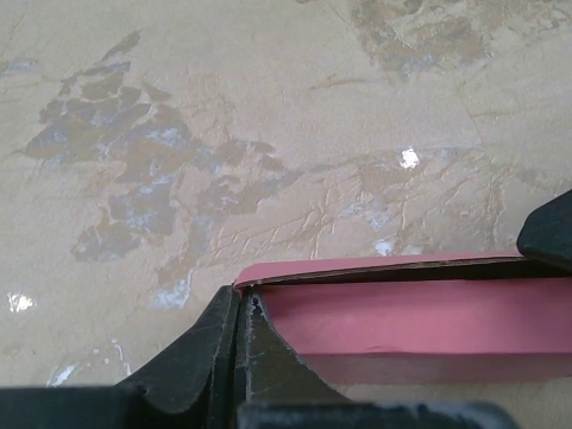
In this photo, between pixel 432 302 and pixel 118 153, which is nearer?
pixel 432 302

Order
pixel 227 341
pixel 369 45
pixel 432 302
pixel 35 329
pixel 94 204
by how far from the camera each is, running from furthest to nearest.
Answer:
pixel 369 45
pixel 94 204
pixel 35 329
pixel 432 302
pixel 227 341

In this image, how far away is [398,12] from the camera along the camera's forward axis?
0.316 m

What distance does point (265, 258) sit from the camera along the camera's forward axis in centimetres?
24.1

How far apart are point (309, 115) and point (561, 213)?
0.179 m

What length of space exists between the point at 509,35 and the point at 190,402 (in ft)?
1.037

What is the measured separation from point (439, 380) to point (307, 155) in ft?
0.453

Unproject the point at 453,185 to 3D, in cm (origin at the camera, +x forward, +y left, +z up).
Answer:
(25.4, -9.0, 1.5)

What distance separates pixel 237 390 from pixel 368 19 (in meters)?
0.294

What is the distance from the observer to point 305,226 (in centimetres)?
24.8

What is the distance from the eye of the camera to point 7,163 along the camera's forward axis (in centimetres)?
27.9

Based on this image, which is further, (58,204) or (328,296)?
(58,204)

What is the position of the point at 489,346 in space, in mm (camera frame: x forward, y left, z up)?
(133, -58, -38)

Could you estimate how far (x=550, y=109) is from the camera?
272mm

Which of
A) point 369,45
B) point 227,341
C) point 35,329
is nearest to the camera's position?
point 227,341

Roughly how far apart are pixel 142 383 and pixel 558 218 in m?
0.109

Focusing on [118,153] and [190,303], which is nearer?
[190,303]

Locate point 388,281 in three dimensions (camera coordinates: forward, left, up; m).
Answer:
(0.142, -0.031, -0.020)

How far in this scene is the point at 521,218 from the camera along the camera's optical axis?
0.243 meters

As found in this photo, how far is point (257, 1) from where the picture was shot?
1.082 feet

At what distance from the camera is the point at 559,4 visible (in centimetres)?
31.0

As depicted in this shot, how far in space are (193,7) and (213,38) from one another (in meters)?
0.036

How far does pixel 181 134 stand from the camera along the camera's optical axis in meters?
0.280
